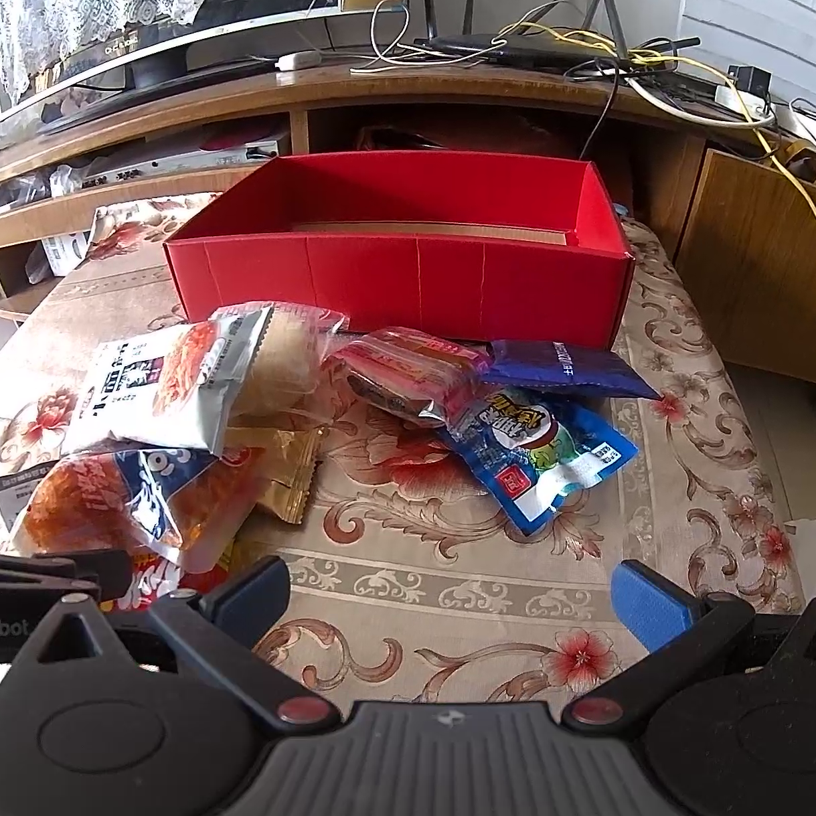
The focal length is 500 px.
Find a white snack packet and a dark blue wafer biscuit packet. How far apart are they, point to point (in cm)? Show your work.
White snack packet: at (164, 388), depth ≈ 19.3 cm
Dark blue wafer biscuit packet: at (551, 367), depth ≈ 22.7 cm
Gap across the image ≈ 17.3 cm
Depth gap = 22.7 - 19.3 = 3.4 cm
Total distance = √(gap across the image² + depth gap²) = √(17.3² + 3.4²) = 17.6 cm
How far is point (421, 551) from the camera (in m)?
0.210
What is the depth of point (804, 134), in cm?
41.8
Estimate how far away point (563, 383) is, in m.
0.214
